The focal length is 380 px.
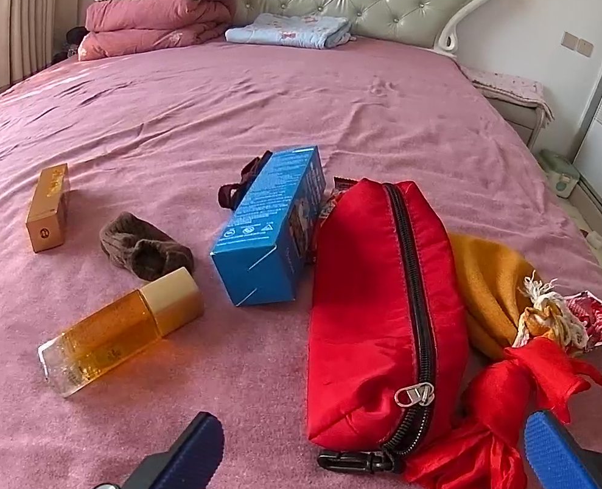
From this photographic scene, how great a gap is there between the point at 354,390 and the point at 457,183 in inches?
14.55

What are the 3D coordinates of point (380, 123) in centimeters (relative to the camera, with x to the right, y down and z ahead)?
(12.4, -20.6, 59.5)

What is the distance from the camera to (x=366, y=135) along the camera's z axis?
0.545 meters

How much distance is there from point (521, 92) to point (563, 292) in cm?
165.8

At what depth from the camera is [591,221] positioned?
1.500 meters

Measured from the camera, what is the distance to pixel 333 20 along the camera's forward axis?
5.105ft

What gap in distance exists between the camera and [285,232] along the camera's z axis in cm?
24.4

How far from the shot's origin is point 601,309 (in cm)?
23.9

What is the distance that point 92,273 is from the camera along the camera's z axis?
285mm

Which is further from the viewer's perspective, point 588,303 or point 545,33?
point 545,33

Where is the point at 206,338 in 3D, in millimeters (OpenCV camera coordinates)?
(-64, 59, 237)

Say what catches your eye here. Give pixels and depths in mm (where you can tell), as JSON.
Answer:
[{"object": "blue carton", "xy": [272, 225], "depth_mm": 244}, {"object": "red zip pouch", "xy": [383, 311], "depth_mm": 223}, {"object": "amber bottle", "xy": [120, 329], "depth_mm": 215}, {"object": "brown sock", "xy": [145, 250], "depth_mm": 267}, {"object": "knotted red cloth", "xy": [488, 440], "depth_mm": 151}, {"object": "small orange box", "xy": [48, 207]}]

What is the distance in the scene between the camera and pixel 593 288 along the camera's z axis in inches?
12.42

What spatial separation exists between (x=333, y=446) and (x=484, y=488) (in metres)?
0.081

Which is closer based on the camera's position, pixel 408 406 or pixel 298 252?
pixel 408 406

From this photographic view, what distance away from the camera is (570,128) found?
1.738 meters

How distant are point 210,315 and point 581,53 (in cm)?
230.9

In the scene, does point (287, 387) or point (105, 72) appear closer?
point (287, 387)
